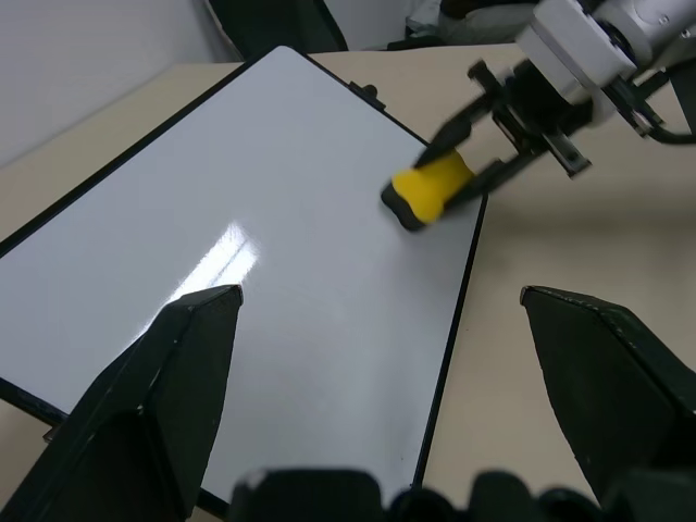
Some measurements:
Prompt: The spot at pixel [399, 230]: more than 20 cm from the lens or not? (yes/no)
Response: yes

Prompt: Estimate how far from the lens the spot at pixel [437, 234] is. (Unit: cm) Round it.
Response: approximately 30 cm

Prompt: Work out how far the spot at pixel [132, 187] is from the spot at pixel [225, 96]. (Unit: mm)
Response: approximately 94 mm

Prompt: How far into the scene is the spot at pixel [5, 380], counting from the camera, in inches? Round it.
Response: approximately 6 in

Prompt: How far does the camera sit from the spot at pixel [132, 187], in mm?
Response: approximately 209 mm

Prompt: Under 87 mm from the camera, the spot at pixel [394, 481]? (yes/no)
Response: no

